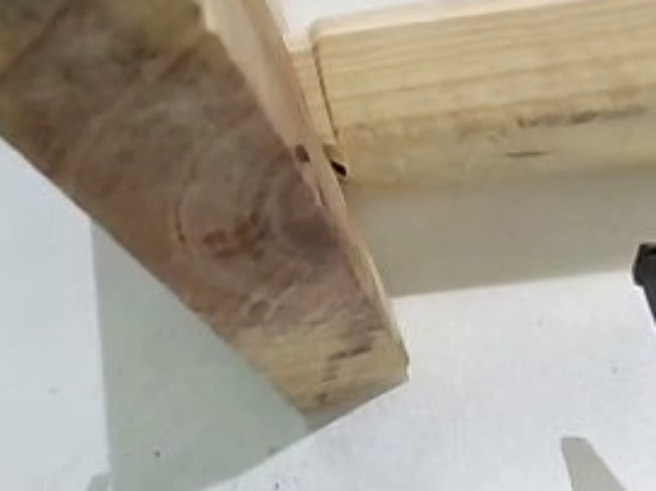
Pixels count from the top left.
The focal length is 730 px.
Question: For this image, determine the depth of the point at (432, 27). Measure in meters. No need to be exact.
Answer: 0.14 meters

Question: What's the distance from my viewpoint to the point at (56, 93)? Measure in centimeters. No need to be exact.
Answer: 7 centimeters

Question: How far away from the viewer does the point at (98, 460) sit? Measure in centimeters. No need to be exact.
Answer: 14 centimeters

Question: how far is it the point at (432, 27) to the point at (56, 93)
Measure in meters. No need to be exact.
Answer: 0.09 meters

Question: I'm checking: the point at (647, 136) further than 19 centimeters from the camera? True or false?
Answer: false

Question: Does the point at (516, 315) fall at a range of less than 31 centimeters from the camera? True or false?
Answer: true

